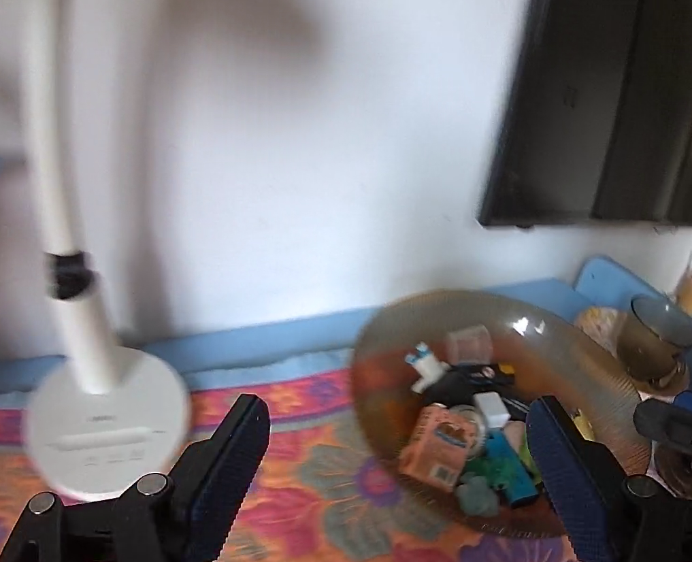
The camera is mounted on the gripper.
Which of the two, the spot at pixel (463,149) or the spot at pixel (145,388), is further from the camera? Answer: the spot at pixel (463,149)
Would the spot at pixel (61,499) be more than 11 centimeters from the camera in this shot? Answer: yes
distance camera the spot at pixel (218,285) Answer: 41.6 centimeters
